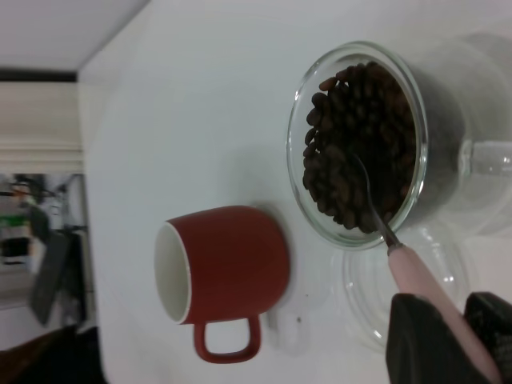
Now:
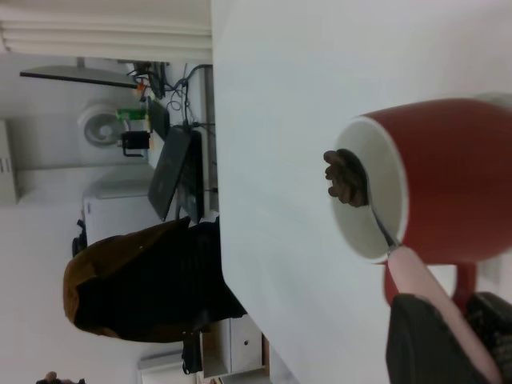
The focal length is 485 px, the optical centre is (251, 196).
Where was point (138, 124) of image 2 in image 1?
[17, 230]
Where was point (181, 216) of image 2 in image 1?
[67, 323]
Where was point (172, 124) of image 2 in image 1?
[51, 228]
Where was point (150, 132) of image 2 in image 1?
[30, 238]
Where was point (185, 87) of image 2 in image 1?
[64, 193]
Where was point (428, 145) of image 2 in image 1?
[204, 239]
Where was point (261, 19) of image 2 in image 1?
[120, 141]
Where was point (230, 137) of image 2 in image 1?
[103, 238]
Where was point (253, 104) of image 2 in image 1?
[119, 209]
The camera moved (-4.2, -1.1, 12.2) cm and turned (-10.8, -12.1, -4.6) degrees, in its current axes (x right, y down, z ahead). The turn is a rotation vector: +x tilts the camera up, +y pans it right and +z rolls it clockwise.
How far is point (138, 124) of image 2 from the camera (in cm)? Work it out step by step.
Same point in image 1: (17, 230)
Lens distortion: small
Corrected for the turn = (17, 230) rotated by (10.8, 12.1, 4.6) degrees = (134, 125)
Shift in x = 134 - 138 = -4 px, too small to triangulate
Depth by eye ~ 245.8 cm
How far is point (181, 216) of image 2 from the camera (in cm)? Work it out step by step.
Same point in image 1: (67, 323)
Lens distortion: small
Corrected for the turn = (67, 323) rotated by (10.8, 12.1, 4.6) degrees = (175, 215)
Shift in x = 175 - 181 = -6 px, too small to triangulate
Depth by eye ~ 246.4 cm
